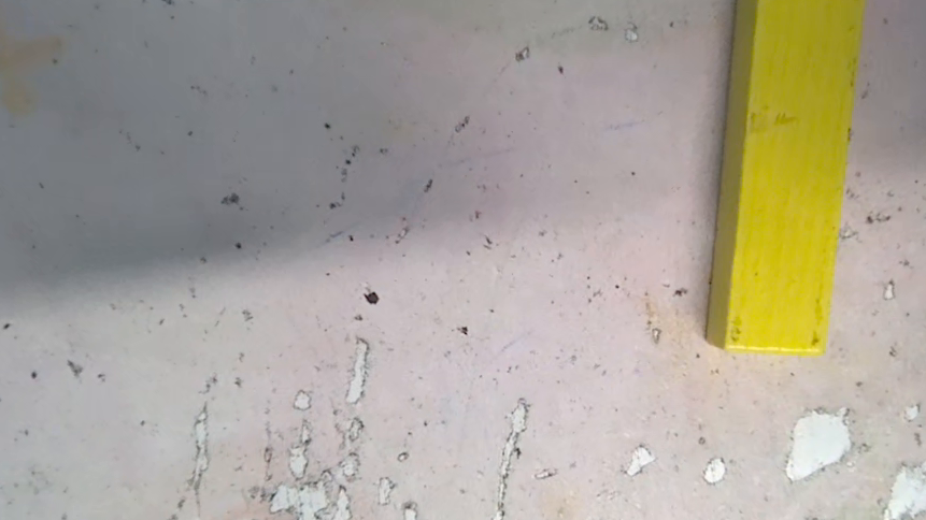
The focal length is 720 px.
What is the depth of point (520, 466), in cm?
20.2
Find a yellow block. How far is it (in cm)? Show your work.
Location: (798, 10)
Edge pixels: (723, 155), (845, 169)
Size in pixels = sqrt((845 - 723)^2 + (169 - 155)^2) = 123 px
Physical size: about 3.2 cm
Depth = focal length * physical size / size in pixels = 720 * 3.2 / 123 = 18.7 cm
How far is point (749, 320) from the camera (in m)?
0.192
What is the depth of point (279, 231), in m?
0.184
